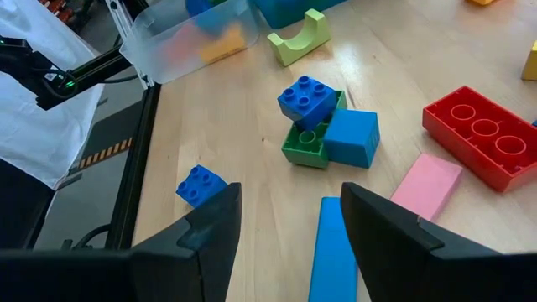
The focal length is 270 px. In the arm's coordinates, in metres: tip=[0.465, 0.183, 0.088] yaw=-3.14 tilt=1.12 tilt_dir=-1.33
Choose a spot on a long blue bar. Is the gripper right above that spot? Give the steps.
Long blue bar: at (333, 251)
Spot straight below the gripper: (337, 253)
Offset right in the image ≈ -0.002 m
Offset up in the image ≈ 0.002 m
Image right, in the arm's axes = (cos(yaw), sin(yaw)) = (cos(-3.14), sin(-3.14)) = (-1.000, -0.002)
Image up, in the arm's axes = (-sin(yaw), cos(yaw)) = (0.002, -1.000)
Move = offset right × image right + offset up × image up = -0.002 × (-1.000, -0.002) + 0.002 × (0.002, -1.000) = (0.002, -0.002) m
Goal = tip + move = (0.465, 0.183) + (0.002, -0.002) = (0.467, 0.181) m
Length of the move = √(0.002² + (-0.002)²) = 0.003 m
Lined up (within 0.02 m)? 0.003 < 0.02, so yes
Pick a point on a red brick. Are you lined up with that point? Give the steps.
Red brick: at (482, 137)
Spot straight below the gripper: (337, 253)
Offset right in the image ≈ 0.094 m
Offset up in the image ≈ 0.051 m
Image right, in the arm's axes = (cos(yaw), sin(yaw)) = (cos(-3.14), sin(-3.14)) = (-1.000, -0.002)
Image up, in the arm's axes = (-sin(yaw), cos(yaw)) = (0.002, -1.000)
Move = offset right × image right + offset up × image up = 0.094 × (-1.000, -0.002) + 0.051 × (0.002, -1.000) = (-0.094, -0.051) m
Goal = tip + move = (0.465, 0.183) + (-0.094, -0.051) = (0.371, 0.132) m
Length of the move = √((-0.094)² + (-0.051)²) = 0.107 m
Lined up (within 0.02 m)? 0.107 ≥ 0.02, so no
